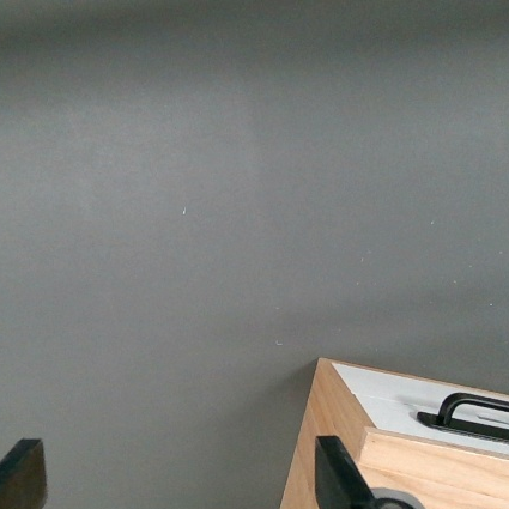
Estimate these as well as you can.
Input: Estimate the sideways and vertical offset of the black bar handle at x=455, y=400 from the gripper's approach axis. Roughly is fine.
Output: 24 cm right / 6 cm down
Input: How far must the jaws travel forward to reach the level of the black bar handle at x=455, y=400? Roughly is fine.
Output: 27 cm
